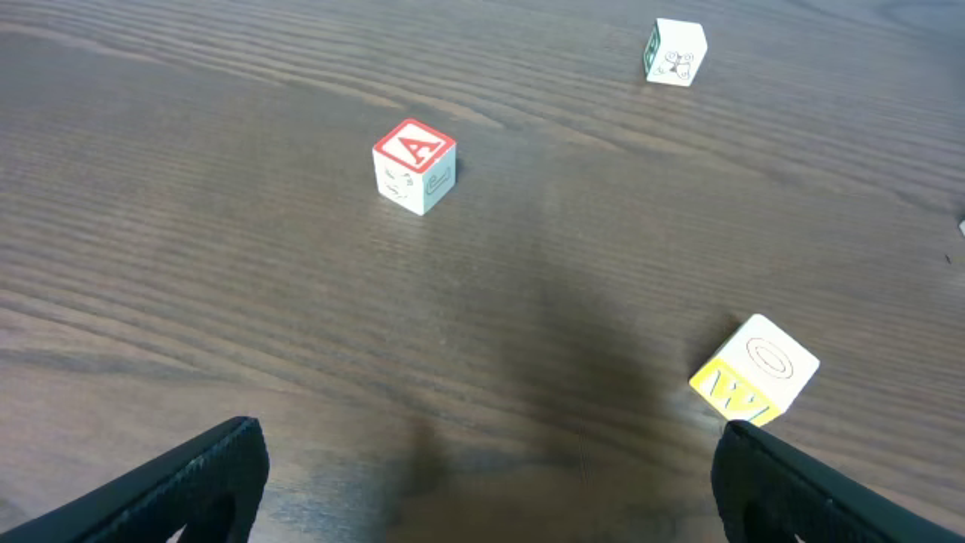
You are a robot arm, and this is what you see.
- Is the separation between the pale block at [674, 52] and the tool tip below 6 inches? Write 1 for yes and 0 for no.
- 0
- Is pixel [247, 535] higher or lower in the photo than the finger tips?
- lower
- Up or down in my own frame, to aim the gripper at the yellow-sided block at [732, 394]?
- down
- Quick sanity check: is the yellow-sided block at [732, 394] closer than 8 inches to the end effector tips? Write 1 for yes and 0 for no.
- 1
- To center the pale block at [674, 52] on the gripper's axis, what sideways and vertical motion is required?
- right by 4.7 inches, up by 2.4 inches
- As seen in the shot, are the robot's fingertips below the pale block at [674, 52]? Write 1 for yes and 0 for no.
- 1
